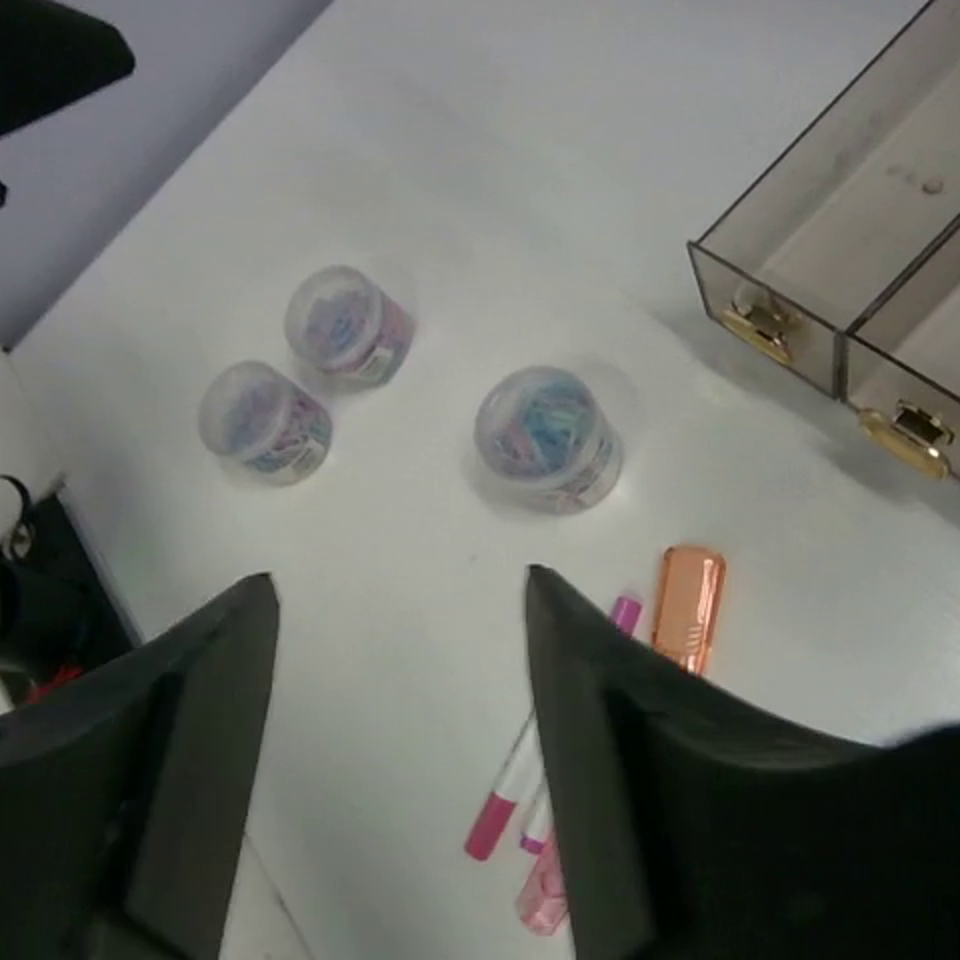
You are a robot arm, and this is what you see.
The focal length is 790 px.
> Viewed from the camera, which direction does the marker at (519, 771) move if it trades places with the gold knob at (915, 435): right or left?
right
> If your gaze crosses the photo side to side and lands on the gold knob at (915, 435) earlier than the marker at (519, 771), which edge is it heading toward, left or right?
left
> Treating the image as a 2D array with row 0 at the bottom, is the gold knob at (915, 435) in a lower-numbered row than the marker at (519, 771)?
no
